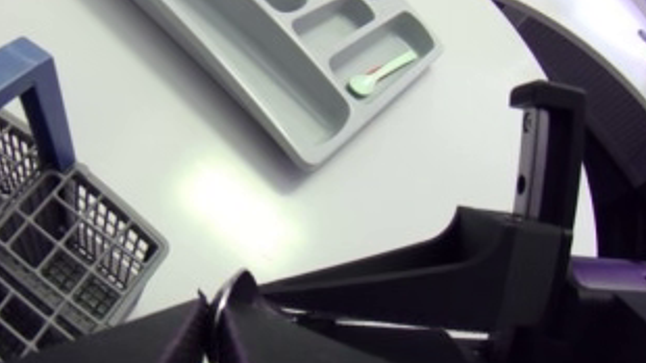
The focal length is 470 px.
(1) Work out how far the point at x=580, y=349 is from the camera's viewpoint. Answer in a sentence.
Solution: The image puts the point at x=580, y=349 at a depth of 126 millimetres.
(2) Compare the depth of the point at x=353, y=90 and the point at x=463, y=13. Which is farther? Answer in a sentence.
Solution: From the camera's viewpoint, the farther of the point at x=353, y=90 and the point at x=463, y=13 is the point at x=463, y=13.
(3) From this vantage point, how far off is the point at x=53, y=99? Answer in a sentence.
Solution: By my estimate, the point at x=53, y=99 is 154 millimetres from the camera.
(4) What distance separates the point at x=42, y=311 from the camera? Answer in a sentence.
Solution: The camera sees the point at x=42, y=311 at a depth of 175 millimetres.
